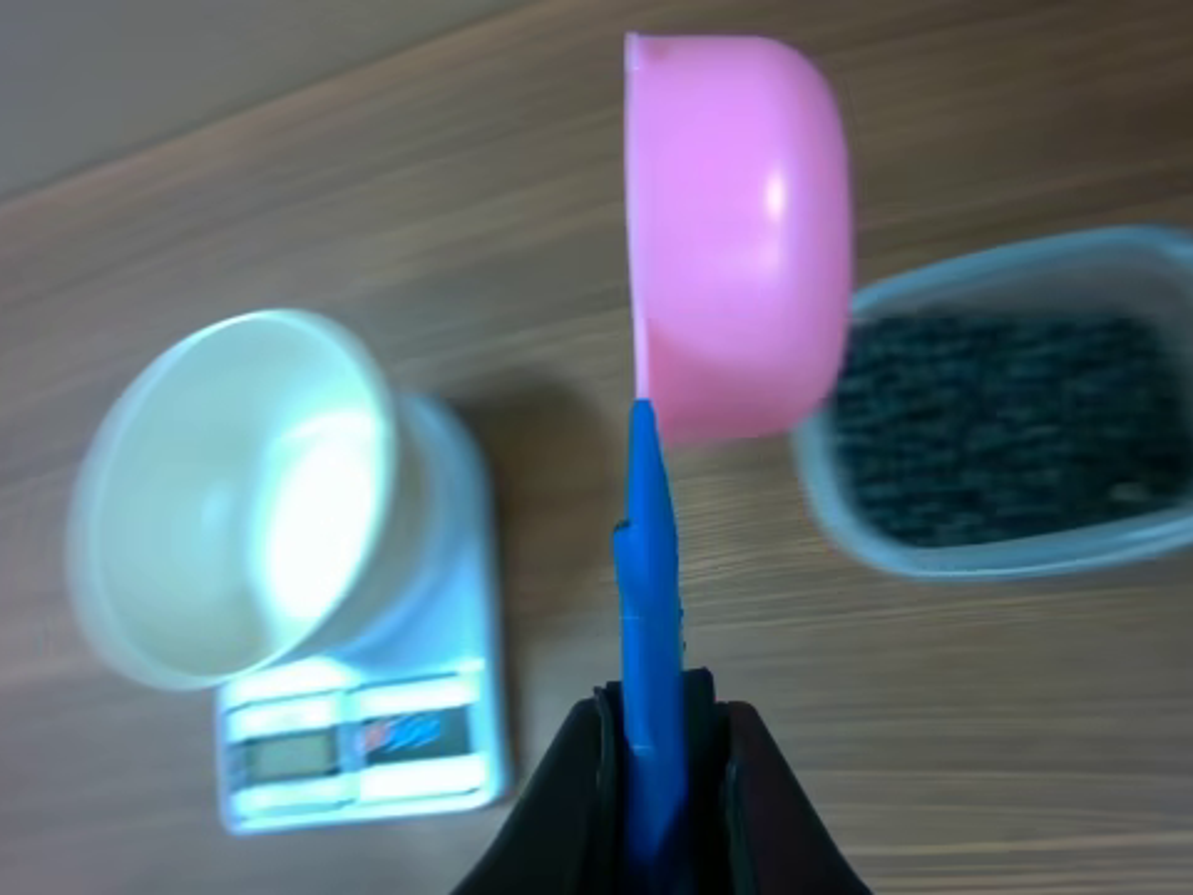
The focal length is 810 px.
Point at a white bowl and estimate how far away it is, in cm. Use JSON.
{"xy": [239, 468], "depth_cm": 42.0}
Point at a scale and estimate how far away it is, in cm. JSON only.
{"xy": [361, 732], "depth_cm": 38.9}
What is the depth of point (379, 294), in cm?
48.8
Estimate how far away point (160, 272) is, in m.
0.552
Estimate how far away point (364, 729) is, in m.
0.389
